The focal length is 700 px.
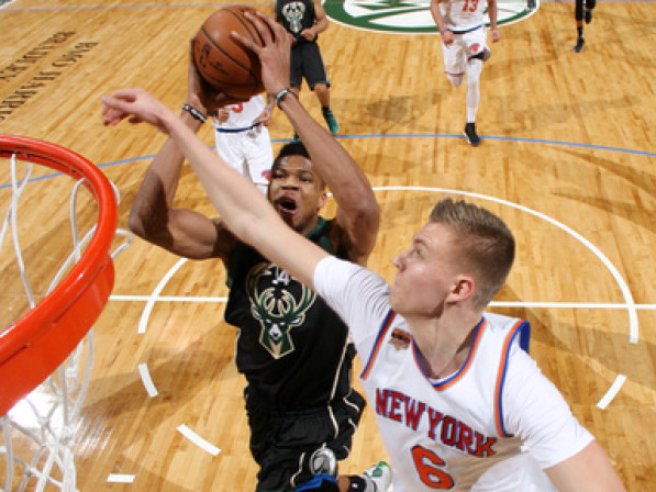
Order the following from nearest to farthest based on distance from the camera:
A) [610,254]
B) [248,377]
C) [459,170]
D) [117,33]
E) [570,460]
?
[570,460] → [248,377] → [610,254] → [459,170] → [117,33]

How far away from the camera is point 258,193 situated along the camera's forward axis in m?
2.33

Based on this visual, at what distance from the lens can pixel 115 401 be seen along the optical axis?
182 inches

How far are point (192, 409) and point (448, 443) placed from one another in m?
2.80

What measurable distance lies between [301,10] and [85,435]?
16.3 ft

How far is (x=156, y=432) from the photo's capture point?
439 centimetres

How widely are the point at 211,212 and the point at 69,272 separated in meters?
4.31

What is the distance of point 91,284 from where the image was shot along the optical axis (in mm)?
2291

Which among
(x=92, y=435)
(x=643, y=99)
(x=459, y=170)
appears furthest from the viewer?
(x=643, y=99)

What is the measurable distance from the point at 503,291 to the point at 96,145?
498cm

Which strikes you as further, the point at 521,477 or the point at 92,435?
the point at 92,435

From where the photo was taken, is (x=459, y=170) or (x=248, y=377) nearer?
(x=248, y=377)

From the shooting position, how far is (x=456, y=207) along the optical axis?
2032mm

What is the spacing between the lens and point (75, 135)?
8.20m

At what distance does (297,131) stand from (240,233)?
445 mm

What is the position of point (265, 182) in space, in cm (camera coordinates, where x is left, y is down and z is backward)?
(54, -54, -598)

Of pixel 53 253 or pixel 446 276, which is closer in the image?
pixel 446 276

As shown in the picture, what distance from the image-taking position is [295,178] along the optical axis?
3.01 meters

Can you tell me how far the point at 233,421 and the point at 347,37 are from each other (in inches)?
311

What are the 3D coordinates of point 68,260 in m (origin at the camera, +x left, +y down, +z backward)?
(1.14, 0.07, -3.05)

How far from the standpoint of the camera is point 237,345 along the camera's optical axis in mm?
3124

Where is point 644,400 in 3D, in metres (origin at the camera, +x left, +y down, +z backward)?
(-2.02, 0.98, -4.53)

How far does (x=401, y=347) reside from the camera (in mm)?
2162
